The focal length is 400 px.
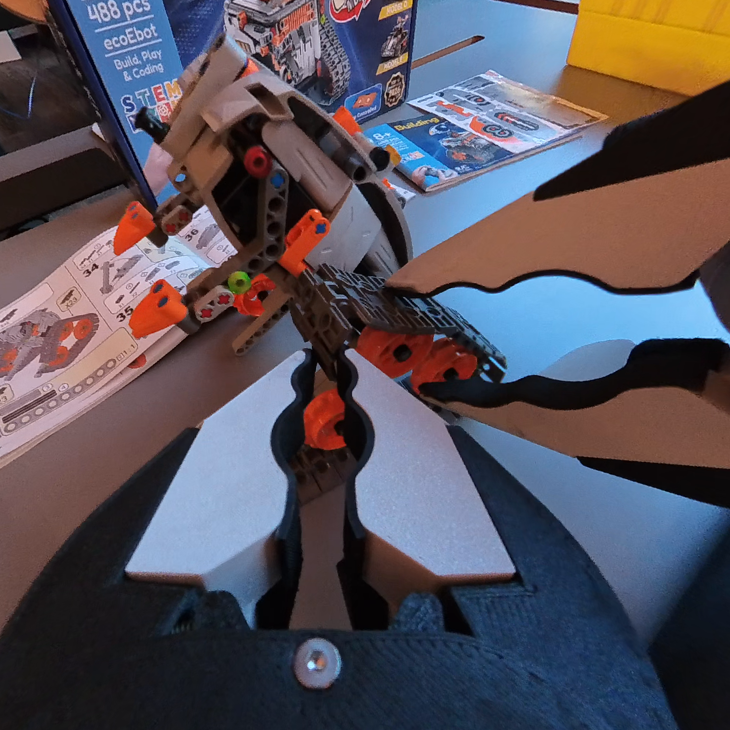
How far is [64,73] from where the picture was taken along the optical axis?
2.692 meters

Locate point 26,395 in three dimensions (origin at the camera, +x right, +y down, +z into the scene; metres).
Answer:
(-0.213, 0.020, 0.228)

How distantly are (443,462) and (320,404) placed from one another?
10.1 centimetres

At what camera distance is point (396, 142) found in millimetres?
414

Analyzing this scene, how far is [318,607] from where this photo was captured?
16.6cm

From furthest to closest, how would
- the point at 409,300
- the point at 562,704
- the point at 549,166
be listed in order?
the point at 549,166, the point at 409,300, the point at 562,704

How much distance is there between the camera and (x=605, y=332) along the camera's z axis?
0.873 feet

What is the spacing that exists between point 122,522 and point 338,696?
48 millimetres

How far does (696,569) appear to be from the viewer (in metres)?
0.181

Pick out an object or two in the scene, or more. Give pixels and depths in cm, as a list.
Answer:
- open instruction booklet (51, 344): 25.2 cm
- dark track (393, 313): 14.7 cm
- yellow bin (684, 3): 43.3 cm
- orange wheel (324, 426): 17.6 cm
- grey toy robot model (265, 181): 12.4 cm

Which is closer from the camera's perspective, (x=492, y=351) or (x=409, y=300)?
(x=409, y=300)

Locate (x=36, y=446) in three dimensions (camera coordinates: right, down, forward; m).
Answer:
(-0.191, 0.048, 0.209)

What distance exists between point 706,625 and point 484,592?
0.514 feet

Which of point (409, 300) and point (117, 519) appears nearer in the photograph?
point (117, 519)

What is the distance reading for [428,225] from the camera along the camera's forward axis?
0.338 metres

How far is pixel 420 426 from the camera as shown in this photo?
0.096 metres

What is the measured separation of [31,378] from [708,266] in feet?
1.073

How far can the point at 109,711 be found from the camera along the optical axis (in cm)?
4.1
